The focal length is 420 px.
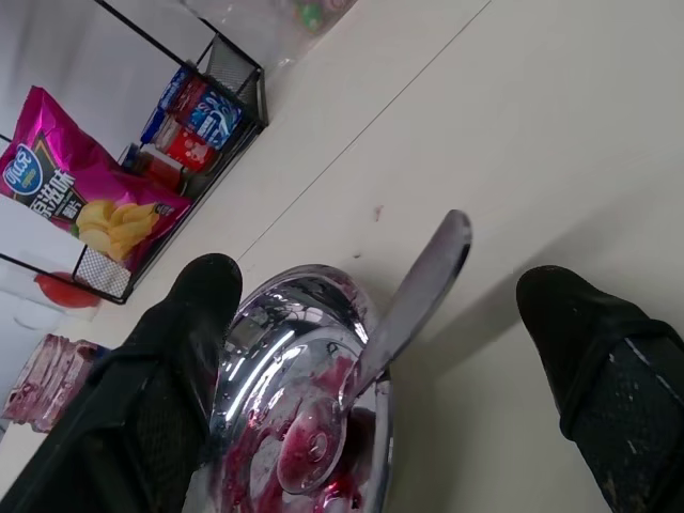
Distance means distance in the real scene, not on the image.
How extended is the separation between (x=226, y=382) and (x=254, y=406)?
0.95 inches

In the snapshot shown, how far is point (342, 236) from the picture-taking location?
21.0 cm

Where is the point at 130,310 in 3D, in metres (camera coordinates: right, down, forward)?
(-0.235, 0.061, 0.475)

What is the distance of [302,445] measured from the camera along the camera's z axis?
0.150m

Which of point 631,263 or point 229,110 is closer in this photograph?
point 631,263

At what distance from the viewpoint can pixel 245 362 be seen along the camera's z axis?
19.8 centimetres

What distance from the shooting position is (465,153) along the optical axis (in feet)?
0.552

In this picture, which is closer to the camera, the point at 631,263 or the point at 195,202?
the point at 631,263

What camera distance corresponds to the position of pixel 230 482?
17.4 centimetres

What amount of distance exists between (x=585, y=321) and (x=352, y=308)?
0.087m

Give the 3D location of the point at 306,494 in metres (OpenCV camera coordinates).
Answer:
(-0.011, 0.080, 0.140)

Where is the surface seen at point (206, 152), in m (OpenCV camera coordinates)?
(-0.147, -0.118, 0.471)

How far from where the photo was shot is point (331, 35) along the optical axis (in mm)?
392

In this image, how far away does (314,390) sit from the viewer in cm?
16.3

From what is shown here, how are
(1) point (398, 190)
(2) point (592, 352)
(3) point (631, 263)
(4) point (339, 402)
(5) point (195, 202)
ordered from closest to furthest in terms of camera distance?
(2) point (592, 352) → (3) point (631, 263) → (4) point (339, 402) → (1) point (398, 190) → (5) point (195, 202)

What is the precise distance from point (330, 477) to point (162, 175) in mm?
484

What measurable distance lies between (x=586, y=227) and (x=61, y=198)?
491 millimetres

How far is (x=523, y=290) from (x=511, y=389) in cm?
2.9

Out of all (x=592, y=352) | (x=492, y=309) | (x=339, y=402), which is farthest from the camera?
(x=339, y=402)

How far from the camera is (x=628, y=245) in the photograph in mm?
104

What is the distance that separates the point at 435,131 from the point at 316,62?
0.239m

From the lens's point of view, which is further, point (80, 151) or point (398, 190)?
point (80, 151)

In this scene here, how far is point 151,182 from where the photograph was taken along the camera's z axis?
477 mm
